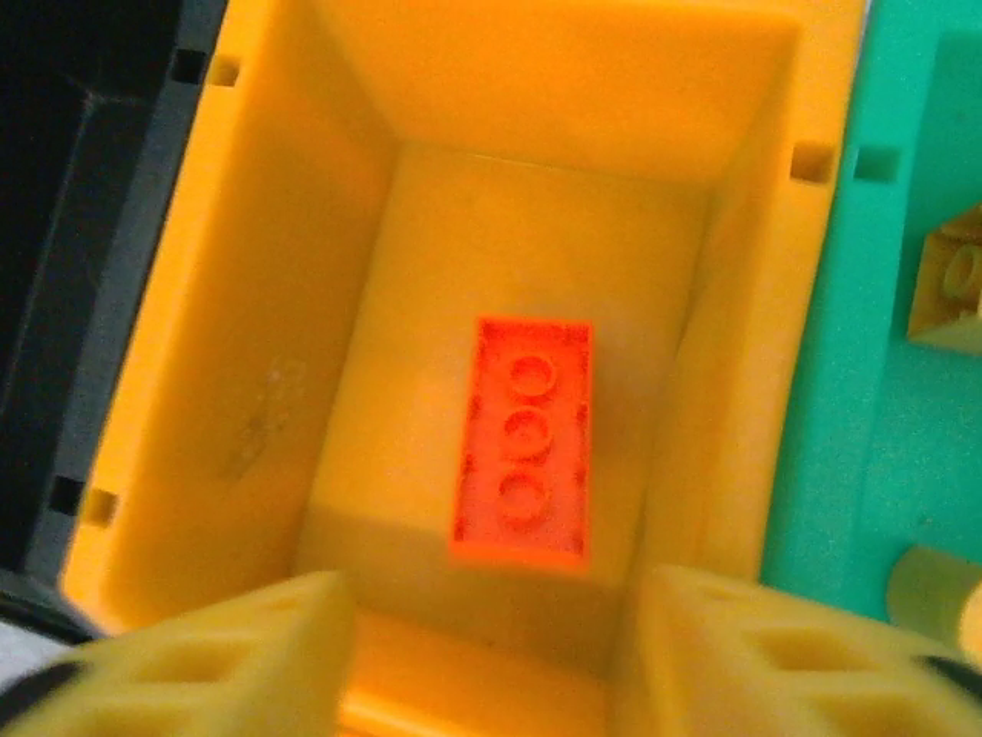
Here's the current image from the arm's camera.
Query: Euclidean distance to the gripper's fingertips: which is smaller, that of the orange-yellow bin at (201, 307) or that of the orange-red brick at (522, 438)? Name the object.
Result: The orange-red brick.
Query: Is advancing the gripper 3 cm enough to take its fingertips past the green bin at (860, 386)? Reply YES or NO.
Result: YES.
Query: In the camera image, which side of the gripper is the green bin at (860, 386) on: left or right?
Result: Right.
